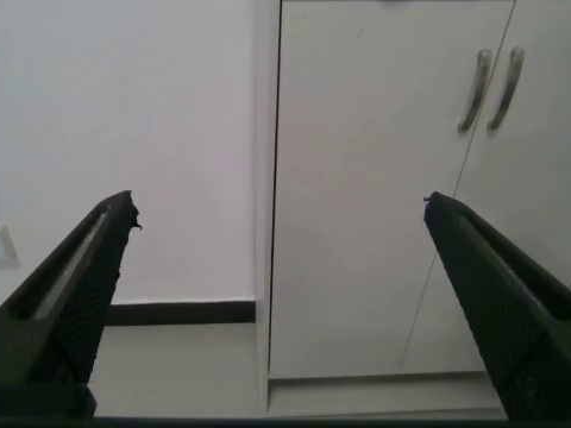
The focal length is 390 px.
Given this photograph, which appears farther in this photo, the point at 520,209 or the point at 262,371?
the point at 262,371

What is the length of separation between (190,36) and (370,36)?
0.345m

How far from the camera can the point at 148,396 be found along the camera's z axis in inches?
30.17

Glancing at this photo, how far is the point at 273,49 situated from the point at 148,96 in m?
0.350

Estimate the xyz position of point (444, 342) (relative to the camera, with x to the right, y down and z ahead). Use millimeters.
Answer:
(283, 232, 714)

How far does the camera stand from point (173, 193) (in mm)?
744

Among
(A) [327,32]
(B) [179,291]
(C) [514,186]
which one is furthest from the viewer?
(B) [179,291]

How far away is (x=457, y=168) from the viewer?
510mm

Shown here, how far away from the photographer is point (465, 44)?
1.416 feet

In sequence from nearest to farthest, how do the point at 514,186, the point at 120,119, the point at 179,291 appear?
the point at 514,186 → the point at 120,119 → the point at 179,291

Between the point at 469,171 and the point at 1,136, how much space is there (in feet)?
2.495

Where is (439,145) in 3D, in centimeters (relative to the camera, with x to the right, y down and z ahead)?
(18.5, -8.3, 48.8)

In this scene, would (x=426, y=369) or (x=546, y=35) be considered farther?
(x=426, y=369)

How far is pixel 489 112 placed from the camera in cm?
47.5

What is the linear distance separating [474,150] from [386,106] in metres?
0.135

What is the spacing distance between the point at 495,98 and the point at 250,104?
1.220 feet

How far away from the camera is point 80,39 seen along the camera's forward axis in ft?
1.977

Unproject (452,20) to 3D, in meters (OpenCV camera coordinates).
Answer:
(0.172, -0.201, 0.417)

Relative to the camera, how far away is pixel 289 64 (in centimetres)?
40.6

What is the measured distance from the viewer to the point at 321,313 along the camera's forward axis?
0.619 m

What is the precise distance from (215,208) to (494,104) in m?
0.502

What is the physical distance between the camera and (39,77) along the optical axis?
2.023 ft

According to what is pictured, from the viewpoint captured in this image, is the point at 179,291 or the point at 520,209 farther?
the point at 179,291
